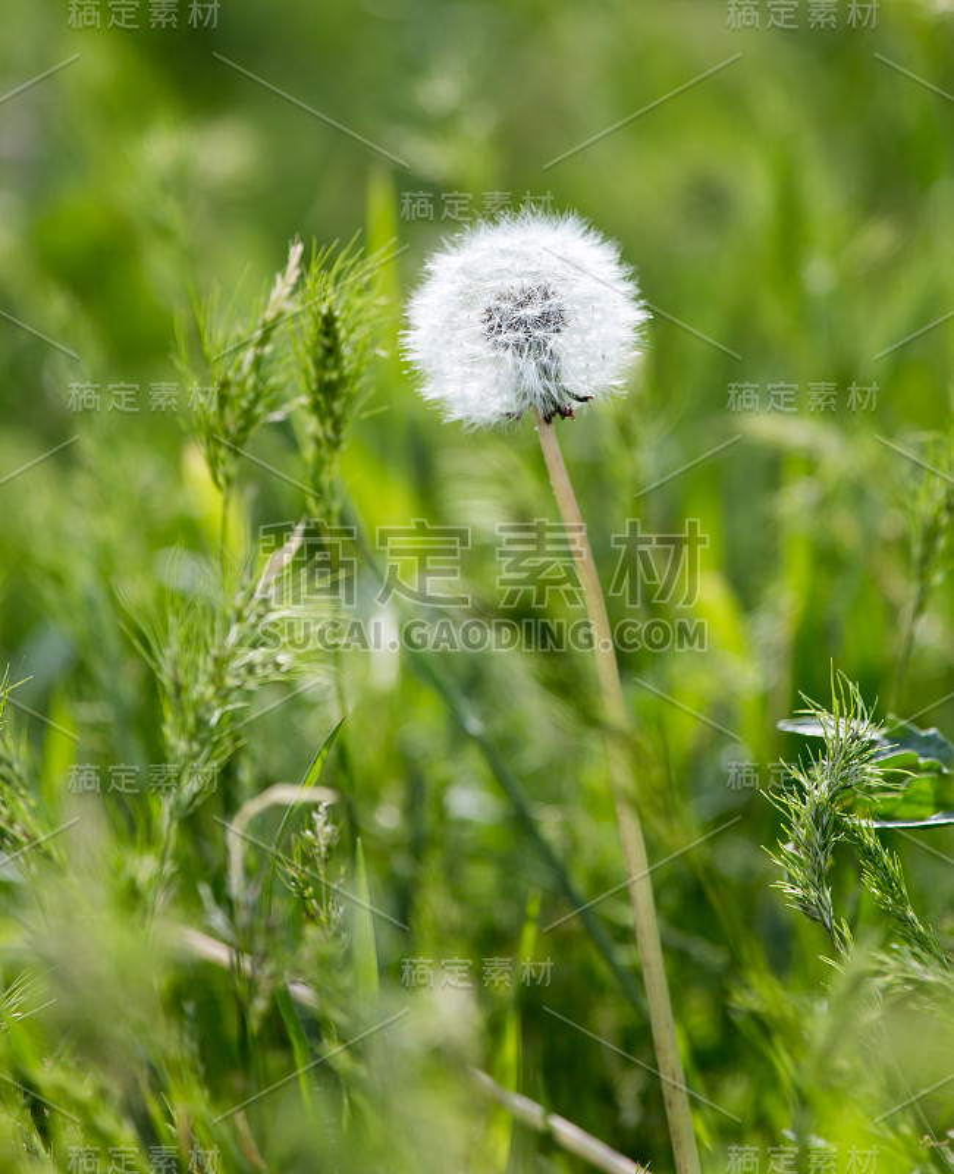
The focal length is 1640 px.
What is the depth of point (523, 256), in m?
0.31
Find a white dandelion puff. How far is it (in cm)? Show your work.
Pixel: (523, 319)
Opposite edges: (408, 357), (634, 286)
Apparent span = √((634 - 408)² + (357 - 286)²) = 237 px
Physical span ≈ 4.5 cm
Distance from the camera = focal length × physical span / apparent span = 1640 × 4.5 / 237 = 31.1 cm
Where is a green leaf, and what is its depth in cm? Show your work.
Pixel: (291, 810)
Opposite edges: (266, 912), (342, 718)
Apparent span = √((342 - 266)² + (912 - 718)²) = 208 px
Physical span ≈ 3.8 cm
Distance from the camera = focal length × physical span / apparent span = 1640 × 3.8 / 208 = 30.0 cm
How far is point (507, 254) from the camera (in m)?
0.31
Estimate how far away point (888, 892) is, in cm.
28.7
